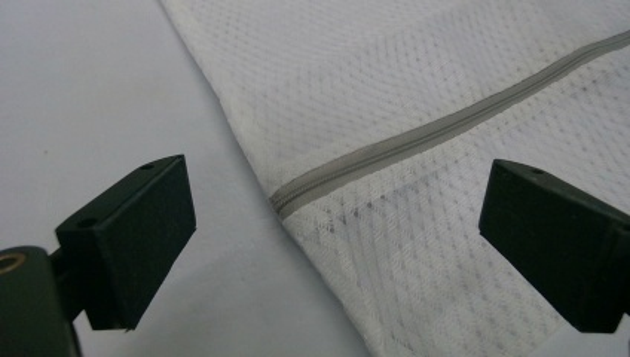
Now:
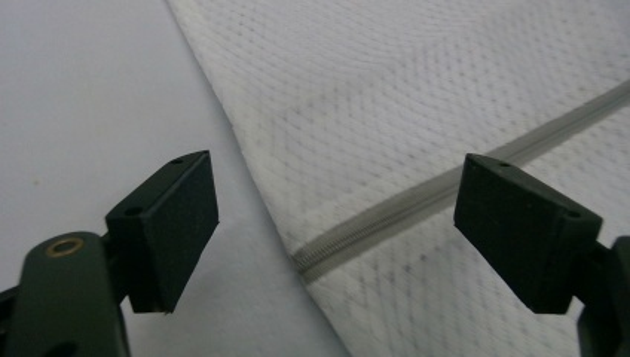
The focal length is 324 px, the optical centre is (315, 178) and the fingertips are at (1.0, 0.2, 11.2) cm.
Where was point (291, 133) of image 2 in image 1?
[271, 106]
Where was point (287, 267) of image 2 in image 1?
[266, 211]
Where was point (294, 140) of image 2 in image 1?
[273, 111]
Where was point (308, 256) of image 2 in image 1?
[283, 195]
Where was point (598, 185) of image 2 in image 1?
[534, 143]
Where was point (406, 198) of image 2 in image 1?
[369, 151]
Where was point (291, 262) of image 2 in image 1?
[270, 205]
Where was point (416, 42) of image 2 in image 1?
[378, 35]
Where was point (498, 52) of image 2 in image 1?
[448, 42]
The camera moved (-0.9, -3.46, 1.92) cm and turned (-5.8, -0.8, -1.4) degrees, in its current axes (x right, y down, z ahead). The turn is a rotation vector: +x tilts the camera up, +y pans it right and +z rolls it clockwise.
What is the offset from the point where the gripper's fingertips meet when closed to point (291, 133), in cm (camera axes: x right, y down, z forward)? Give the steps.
Match in image 1: (271, 106)
Lens distortion: small
With the camera's turn undone = (271, 106) rotated by (5.8, 0.8, 1.4) degrees = (277, 70)
Disparity in y = 70 - 133 = -63 px
Pixels from centre = 70 - 178 = -108 px
Depth = (focal length * move down - pixels from centre * move ahead) / disparity = (324 * (-3.46) - (-108) * 1.92) / (-63) = (-1121.04 - (-207.36)) / (-63) = -913.68 / (-63) = 14.5 cm
Right of the camera = (x - centre x) * depth / focal length = (291 - 315) * 14.5 / 324 = -1.1 cm
Down from the camera = (y - centre y) * depth / focal length = (133 - 178) * 14.5 / 324 = -2.0 cm
Offset = (right, down, depth) - fingertips = (-1.1, -2.0, 14.5) - (1.0, 0.2, 11.2) = (-2.1, -2.2, 3.3) cm
Between the fingers? no
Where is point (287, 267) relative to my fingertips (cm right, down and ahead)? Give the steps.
Match in image 1: (266, 211)
Lens distortion: small
With the camera's turn undone = (266, 211) rotated by (5.8, 0.8, 1.4) degrees = (270, 177)
Disparity in y = 177 - 267 = -90 px
Pixels from centre = 177 - 178 = -1 px
Depth = (focal length * move down - pixels from centre * move ahead) / disparity = (324 * (-3.46) - (-1) * 1.92) / (-90) = (-1121.04 - (-1.92)) / (-90) = -1119.12 / (-90) = 12.4 cm
Right of the camera = (x - centre x) * depth / focal length = (287 - 315) * 12.4 / 324 = -1.1 cm
Down from the camera = (y - centre y) * depth / focal length = (267 - 178) * 12.4 / 324 = 3.4 cm
Offset = (right, down, depth) - fingertips = (-1.1, 3.4, 12.4) - (1.0, 0.2, 11.2) = (-2.1, 3.2, 1.2) cm
Between the fingers? no
